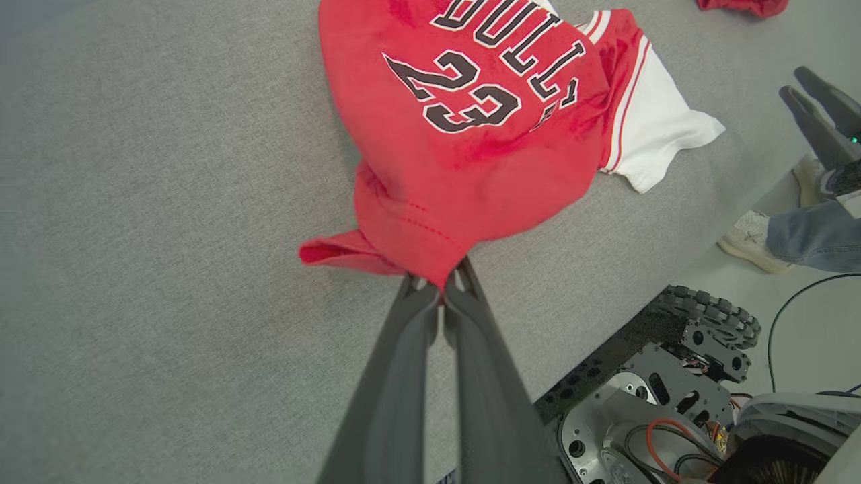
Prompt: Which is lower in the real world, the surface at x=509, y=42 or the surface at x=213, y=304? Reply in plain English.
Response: It's the surface at x=213, y=304.

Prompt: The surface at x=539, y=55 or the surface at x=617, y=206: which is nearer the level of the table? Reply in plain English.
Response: It's the surface at x=617, y=206.

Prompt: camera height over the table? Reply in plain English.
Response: It's 26.5 cm up.

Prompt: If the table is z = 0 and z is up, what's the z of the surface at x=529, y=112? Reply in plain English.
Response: Its height is 3.6 cm.

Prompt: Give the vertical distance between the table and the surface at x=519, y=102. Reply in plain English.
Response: Its height is 3.6 cm.

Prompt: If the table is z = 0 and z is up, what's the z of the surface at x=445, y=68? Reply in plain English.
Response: It's 2.1 cm up.

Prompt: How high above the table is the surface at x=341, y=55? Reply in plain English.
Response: It's 1.6 cm up.

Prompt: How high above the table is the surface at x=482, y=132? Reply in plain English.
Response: Its height is 3.6 cm.

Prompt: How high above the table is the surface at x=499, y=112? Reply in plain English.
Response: It's 3.5 cm up.

